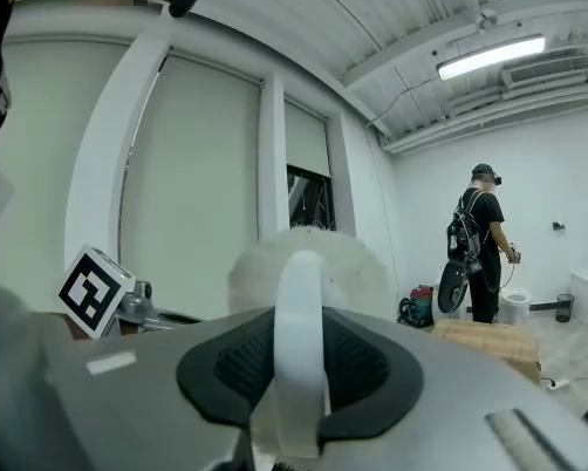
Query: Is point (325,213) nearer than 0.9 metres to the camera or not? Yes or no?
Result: no
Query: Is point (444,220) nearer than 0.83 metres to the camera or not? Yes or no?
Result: no
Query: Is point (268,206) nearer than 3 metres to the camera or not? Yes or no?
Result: yes
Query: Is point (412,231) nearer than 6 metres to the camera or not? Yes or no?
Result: yes
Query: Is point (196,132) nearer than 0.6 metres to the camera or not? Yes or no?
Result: no
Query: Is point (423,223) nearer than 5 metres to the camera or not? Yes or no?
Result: yes
